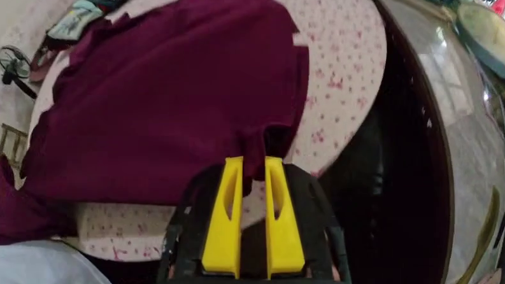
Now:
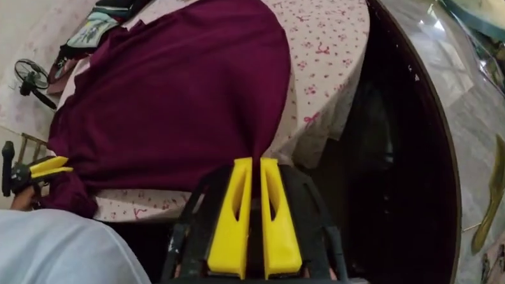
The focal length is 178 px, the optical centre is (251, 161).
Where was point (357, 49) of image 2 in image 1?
[373, 85]
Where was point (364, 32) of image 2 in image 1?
[381, 62]
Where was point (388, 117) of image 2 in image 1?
[382, 140]
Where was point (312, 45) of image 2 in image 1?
[323, 74]
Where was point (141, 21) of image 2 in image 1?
[126, 14]
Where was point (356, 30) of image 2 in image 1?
[373, 59]
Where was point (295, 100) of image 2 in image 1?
[299, 147]
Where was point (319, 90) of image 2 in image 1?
[328, 136]
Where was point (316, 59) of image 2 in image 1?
[327, 94]
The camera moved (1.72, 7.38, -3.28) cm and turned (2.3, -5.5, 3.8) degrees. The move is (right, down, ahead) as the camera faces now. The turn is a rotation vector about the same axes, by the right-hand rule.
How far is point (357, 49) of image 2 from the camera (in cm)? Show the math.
In image 1: (373, 85)
Lens distortion: too large to triangulate
Depth: about 24.7 cm
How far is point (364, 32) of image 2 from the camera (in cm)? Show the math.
In image 1: (381, 62)
Lens distortion: too large to triangulate
Depth: about 25.4 cm
